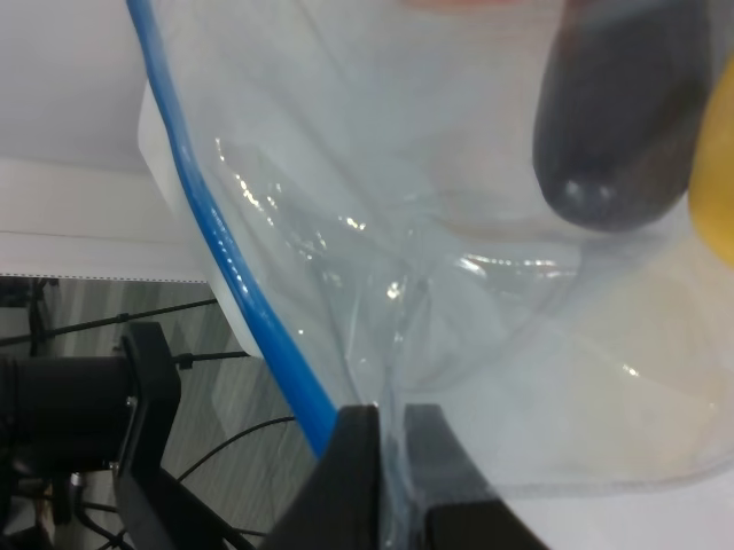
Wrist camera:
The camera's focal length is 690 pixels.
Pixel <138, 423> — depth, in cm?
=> 59.4cm
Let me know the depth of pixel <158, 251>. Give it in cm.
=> 163.5cm
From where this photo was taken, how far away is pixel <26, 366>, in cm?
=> 58.1cm
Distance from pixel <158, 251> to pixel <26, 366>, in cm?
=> 108.2cm
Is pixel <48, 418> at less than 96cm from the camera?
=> Yes
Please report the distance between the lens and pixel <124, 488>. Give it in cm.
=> 61.9cm
